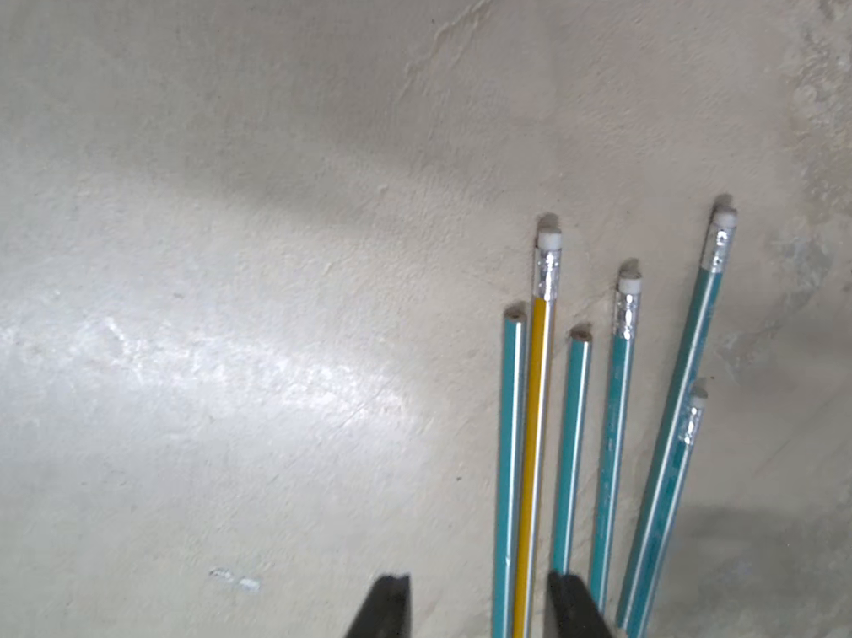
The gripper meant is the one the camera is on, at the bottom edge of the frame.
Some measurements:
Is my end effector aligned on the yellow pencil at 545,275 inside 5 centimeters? Yes
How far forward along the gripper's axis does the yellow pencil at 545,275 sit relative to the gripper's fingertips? That'd be 9 centimeters.
